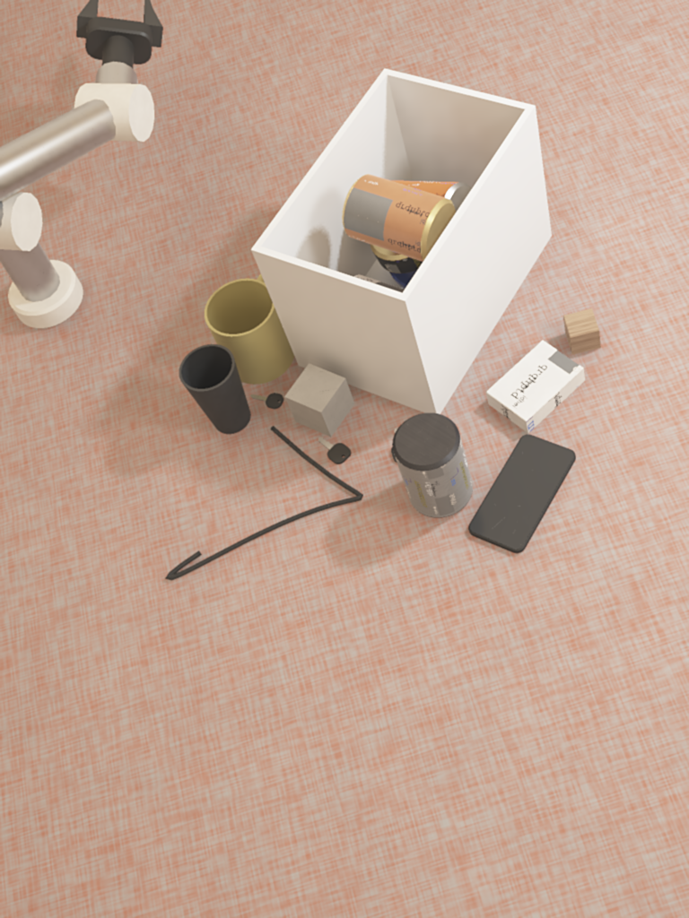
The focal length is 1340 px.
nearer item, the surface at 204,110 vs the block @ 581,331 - The block @ 581,331
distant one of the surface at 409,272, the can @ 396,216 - The surface at 409,272
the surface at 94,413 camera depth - 1.69 meters
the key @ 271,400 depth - 1.64 meters
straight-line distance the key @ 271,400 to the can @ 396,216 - 0.30 meters
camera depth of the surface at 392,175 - 1.69 meters
